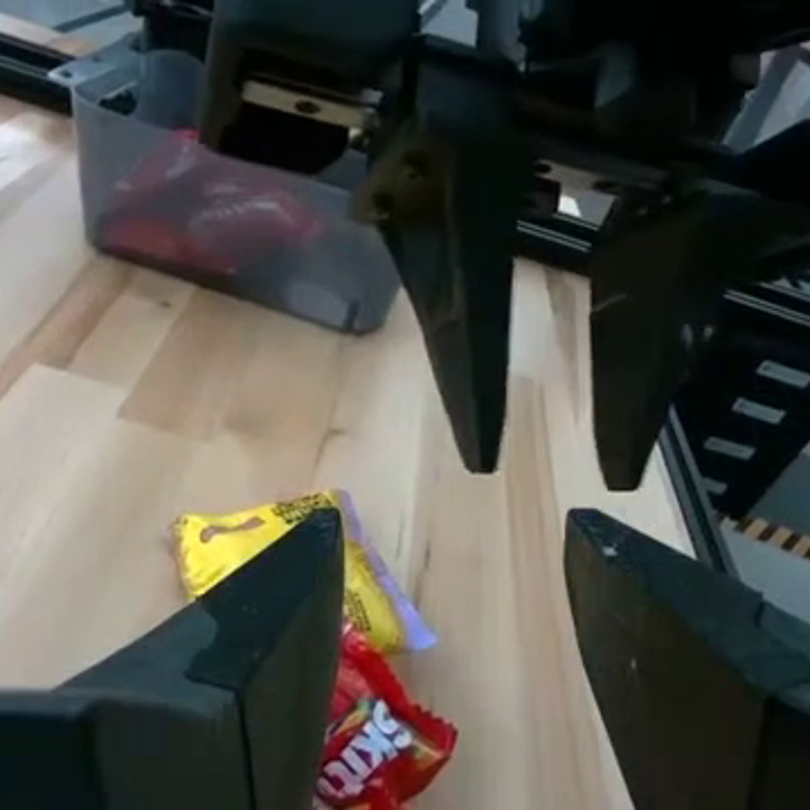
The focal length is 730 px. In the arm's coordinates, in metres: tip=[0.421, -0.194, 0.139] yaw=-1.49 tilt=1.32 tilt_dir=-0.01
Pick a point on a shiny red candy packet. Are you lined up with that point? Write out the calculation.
Shiny red candy packet: pixel (388, 741)
Where the gripper would land if lowered vertically: below the image
Offset right in the image ≈ 0.028 m
Offset up in the image ≈ 0.037 m
Image right, in the arm's axes = (cos(yaw), sin(yaw)) = (cos(-1.49), sin(-1.49)) = (0.081, -0.997)
Image up, in the arm's axes = (-sin(yaw), cos(yaw)) = (0.997, 0.081)
Move = offset right × image right + offset up × image up = 0.028 × (0.081, -0.997) + 0.037 × (0.997, 0.081) = (0.039, -0.025) m
Goal = tip + move = (0.421, -0.194) + (0.039, -0.025) = (0.460, -0.219) m
Length of the move = √(0.039² + (-0.025)²) = 0.046 m
Lined up (within 0.02 m)? 0.046 ≥ 0.02, so no
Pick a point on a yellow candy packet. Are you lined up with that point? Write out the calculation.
Yellow candy packet: pixel (217, 538)
Where the gripper would land if lowered vertically: below the image
Offset right in the image ≈ -0.032 m
Offset up in the image ≈ 0.107 m
Image right, in the arm's axes = (cos(yaw), sin(yaw)) = (cos(-1.49), sin(-1.49)) = (0.081, -0.997)
Image up, in the arm's axes = (-sin(yaw), cos(yaw)) = (0.997, 0.081)
Move = offset right × image right + offset up × image up = -0.032 × (0.081, -0.997) + 0.107 × (0.997, 0.081) = (0.104, 0.041) m
Goal = tip + move = (0.421, -0.194) + (0.104, 0.041) = (0.525, -0.153) m
Length of the move = √(0.104² + 0.041²) = 0.112 m
Lined up (within 0.02 m)? 0.112 ≥ 0.02, so no
